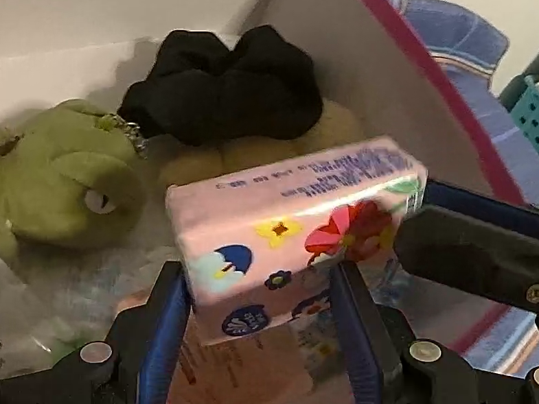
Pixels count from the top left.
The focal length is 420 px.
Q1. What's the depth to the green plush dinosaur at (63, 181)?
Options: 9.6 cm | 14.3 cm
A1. 14.3 cm

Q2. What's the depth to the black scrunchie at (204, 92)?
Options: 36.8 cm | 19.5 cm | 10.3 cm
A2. 19.5 cm

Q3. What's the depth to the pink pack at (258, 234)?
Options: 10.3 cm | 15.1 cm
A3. 10.3 cm

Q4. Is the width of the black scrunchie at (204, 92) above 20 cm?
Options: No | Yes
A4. No

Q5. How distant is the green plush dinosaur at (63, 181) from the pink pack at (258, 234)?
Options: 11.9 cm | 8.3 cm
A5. 8.3 cm

